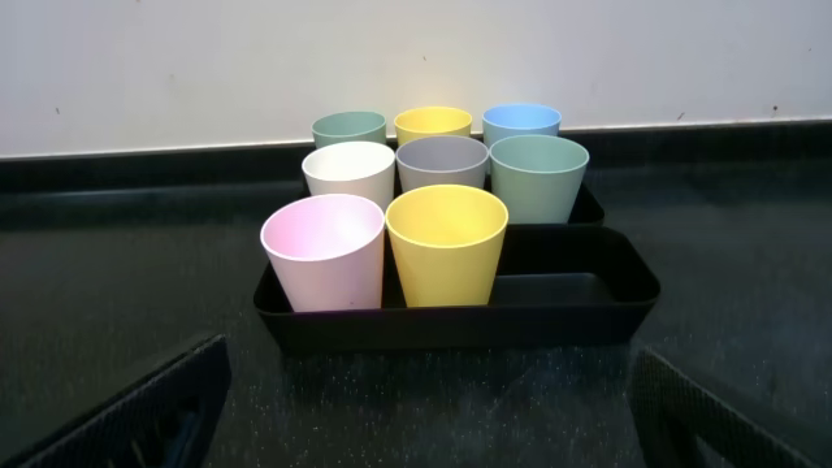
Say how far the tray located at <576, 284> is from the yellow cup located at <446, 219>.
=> 0.120 m
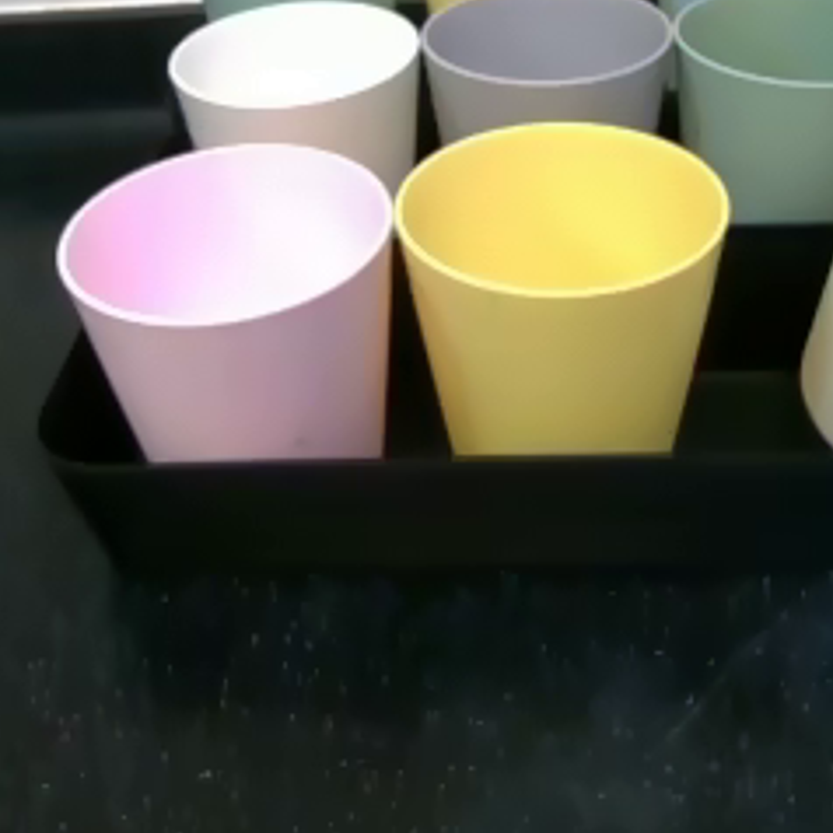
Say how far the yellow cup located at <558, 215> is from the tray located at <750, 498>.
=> 0.083 m
